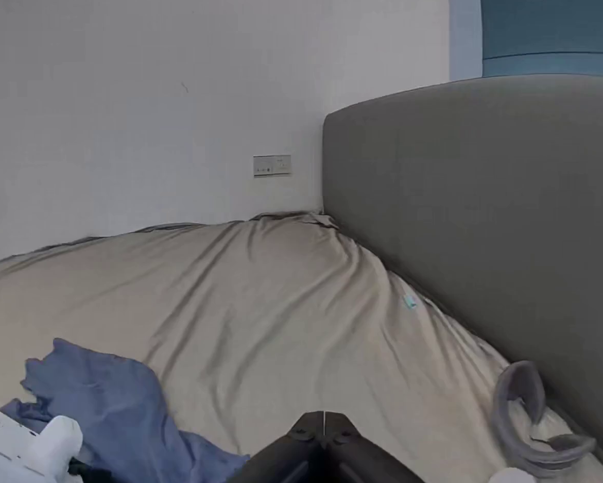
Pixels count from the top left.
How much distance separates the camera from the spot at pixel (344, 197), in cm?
113.7 cm, roughly.
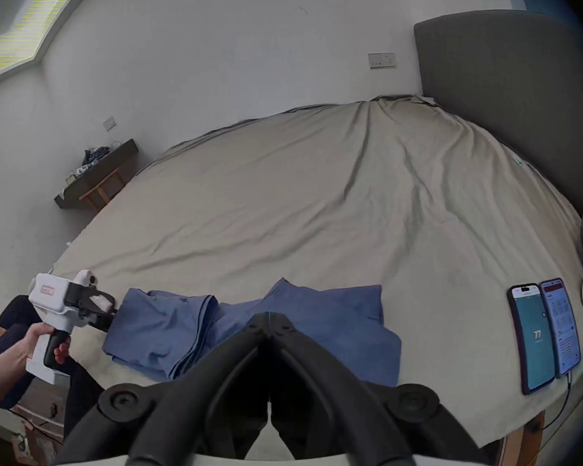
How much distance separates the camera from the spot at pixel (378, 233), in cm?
34.2 cm, roughly.
